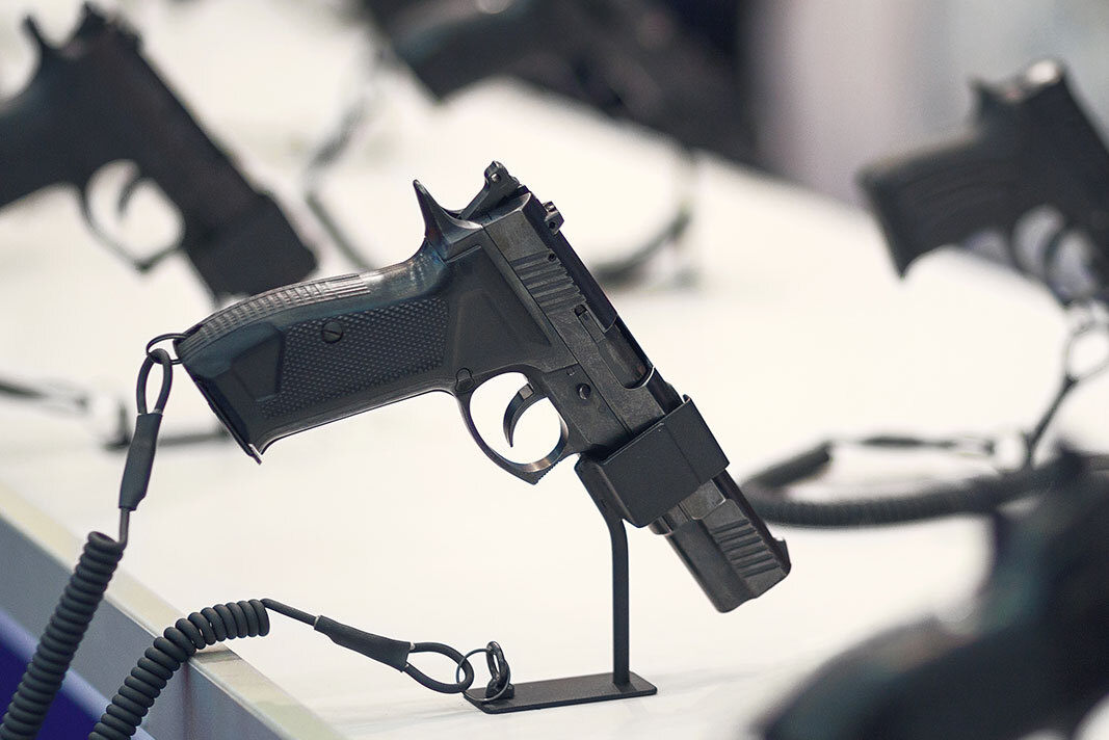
If you measured from the camera, would the coiled security cable located at [914, 502] or the pistol grip located at [320, 349] be closer? pistol grip
Estimate the coiled security cable located at [914, 502]'s real width, not how big it looks in the image. Report lengths in mm. 14
How wide must the gripper open to fit around the metal display stand located at [585, 683]? Report lengths in mm. 78
